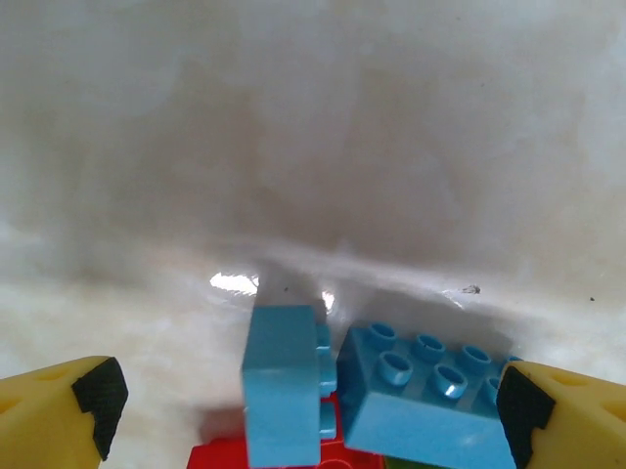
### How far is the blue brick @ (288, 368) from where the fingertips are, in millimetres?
6 millimetres

